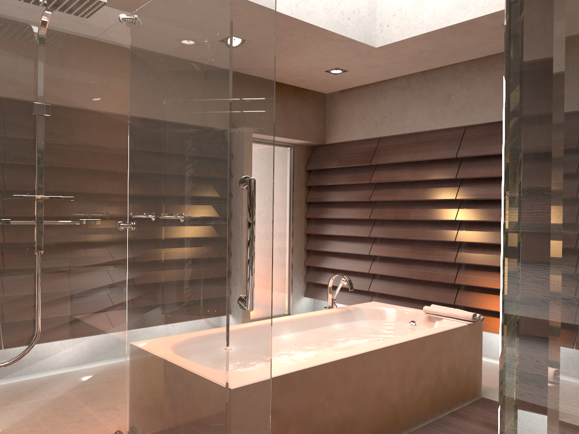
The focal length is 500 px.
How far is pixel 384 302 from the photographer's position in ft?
16.9

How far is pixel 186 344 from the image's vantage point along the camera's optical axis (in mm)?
1505

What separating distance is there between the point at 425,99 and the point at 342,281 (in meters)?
2.19

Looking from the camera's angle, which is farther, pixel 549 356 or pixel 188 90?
pixel 188 90

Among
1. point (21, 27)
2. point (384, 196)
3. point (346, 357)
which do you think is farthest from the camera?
point (384, 196)

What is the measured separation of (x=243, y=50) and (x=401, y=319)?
2.59 meters

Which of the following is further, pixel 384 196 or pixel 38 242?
pixel 384 196

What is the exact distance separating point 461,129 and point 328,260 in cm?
205

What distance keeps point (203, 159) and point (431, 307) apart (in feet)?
7.86

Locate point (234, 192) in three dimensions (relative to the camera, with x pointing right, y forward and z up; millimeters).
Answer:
(-170, 1544, 76)

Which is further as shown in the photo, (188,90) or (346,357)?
(346,357)

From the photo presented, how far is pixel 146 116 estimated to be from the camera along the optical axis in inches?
57.7

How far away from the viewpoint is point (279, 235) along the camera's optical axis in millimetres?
5749

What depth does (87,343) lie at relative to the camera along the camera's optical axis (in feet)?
4.68

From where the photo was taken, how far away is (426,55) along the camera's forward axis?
13.5 feet

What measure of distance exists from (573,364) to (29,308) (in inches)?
57.9

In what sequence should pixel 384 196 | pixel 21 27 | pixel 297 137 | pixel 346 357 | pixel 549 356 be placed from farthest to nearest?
pixel 297 137 > pixel 384 196 > pixel 346 357 > pixel 21 27 > pixel 549 356

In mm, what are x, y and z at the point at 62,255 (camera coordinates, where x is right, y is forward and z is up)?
(-636, 1405, -109)

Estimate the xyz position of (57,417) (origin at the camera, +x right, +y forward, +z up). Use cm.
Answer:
(-65, 140, -56)

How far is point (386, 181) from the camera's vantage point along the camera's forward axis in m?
5.08

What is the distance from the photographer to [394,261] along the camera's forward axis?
509 cm

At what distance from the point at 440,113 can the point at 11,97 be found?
4.04m

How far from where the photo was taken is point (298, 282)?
5.93 metres
